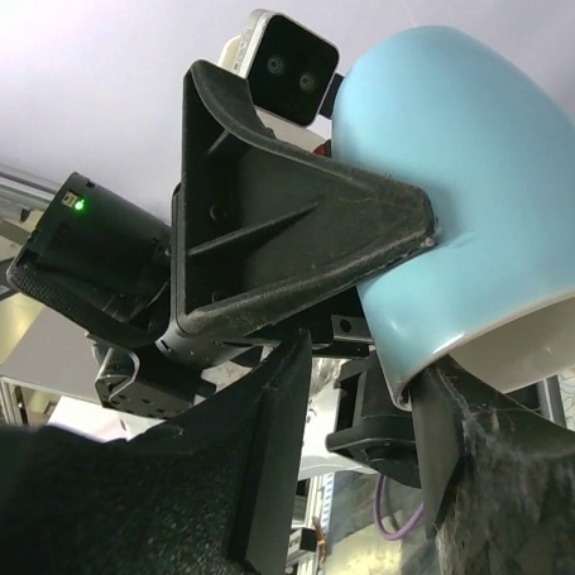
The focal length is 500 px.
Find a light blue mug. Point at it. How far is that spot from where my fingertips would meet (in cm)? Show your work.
Where the fingertips would meet: pixel (359, 339), depth ≈ 14.9 cm
Light blue mug: pixel (550, 264), depth ≈ 10.2 cm
Ahead = object depth - fingertip depth = 10.2 - 14.9 = -4.7 cm
Right of the fingertips ≈ 3.9 cm
Down from the fingertips ≈ -2.1 cm
Total distance = √(ahead² + right² + down²) = √((-4.7)² + 3.9² + (-2.1)²) = 6.5 cm
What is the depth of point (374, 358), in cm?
34.1
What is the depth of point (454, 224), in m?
0.112
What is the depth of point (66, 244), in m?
0.220
